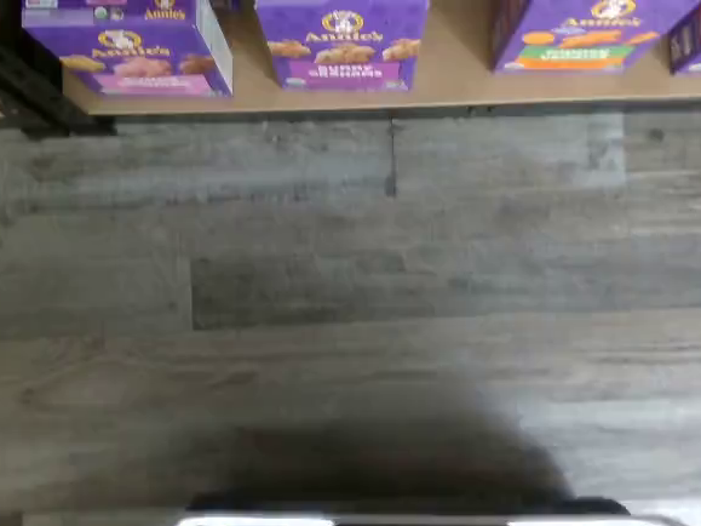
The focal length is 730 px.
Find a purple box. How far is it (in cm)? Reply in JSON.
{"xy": [128, 47], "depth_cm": 62.3}
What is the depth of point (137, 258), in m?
0.84
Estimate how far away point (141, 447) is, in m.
0.83
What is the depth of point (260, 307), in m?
0.83
